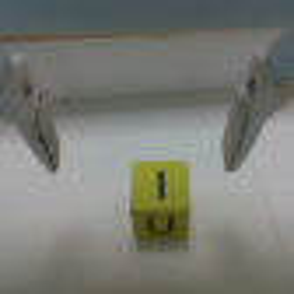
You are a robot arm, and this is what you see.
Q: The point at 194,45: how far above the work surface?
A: 46 mm.
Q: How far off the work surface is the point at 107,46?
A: 50 mm.
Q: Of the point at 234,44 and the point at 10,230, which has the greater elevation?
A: The point at 234,44.
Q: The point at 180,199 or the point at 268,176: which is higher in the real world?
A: The point at 180,199.
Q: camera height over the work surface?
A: 212 mm.
